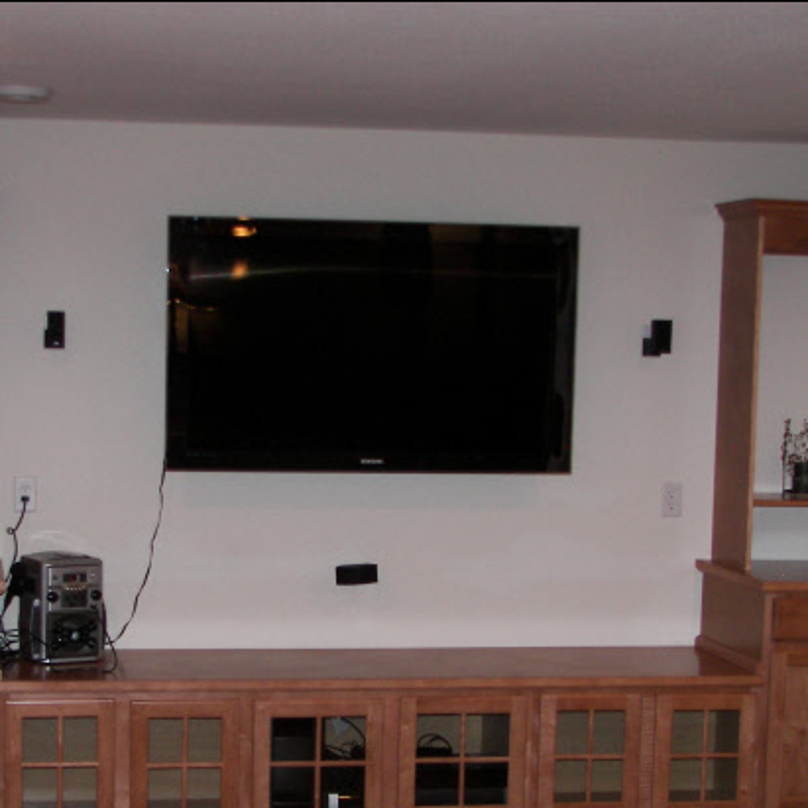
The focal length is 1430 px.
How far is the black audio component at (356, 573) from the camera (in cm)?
488.7
